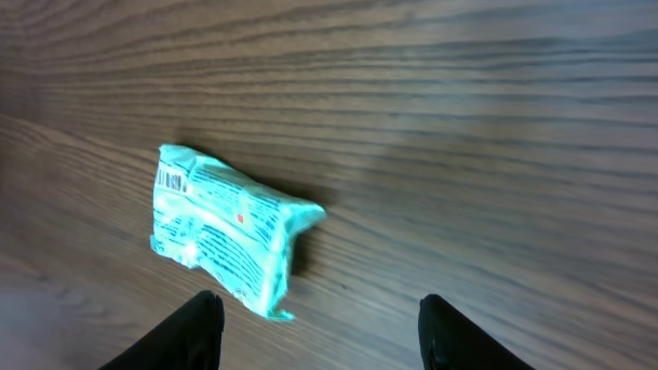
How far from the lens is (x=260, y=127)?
0.666ft

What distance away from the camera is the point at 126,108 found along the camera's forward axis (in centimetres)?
24.6

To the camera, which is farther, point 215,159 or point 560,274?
point 215,159

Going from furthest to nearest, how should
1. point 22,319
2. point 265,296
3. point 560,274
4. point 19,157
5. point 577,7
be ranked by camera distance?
point 22,319, point 19,157, point 265,296, point 560,274, point 577,7

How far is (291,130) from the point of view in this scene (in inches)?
7.69

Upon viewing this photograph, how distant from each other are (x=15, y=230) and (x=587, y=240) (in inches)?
19.25

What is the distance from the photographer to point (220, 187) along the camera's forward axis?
192 mm

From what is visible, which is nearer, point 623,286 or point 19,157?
point 623,286

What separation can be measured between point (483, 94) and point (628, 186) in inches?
2.64

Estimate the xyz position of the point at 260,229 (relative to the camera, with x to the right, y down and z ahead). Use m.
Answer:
(-0.035, 0.023, 0.180)

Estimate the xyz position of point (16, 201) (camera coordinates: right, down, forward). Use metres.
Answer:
(-0.312, 0.017, 0.346)

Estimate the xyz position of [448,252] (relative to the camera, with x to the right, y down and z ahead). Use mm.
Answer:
(60, 34, 176)

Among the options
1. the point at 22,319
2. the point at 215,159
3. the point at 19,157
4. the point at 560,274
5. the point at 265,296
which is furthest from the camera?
the point at 22,319

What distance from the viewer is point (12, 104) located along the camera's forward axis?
30.5 centimetres

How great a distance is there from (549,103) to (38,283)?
0.48 metres

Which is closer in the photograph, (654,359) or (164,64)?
(654,359)

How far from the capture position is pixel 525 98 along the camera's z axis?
0.477ft

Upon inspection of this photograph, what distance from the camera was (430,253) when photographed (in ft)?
0.59

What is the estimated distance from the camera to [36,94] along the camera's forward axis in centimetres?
28.7

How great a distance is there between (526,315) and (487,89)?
10.9 centimetres

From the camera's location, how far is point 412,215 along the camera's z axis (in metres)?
0.18

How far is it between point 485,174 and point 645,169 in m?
0.06

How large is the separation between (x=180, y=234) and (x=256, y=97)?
0.09m
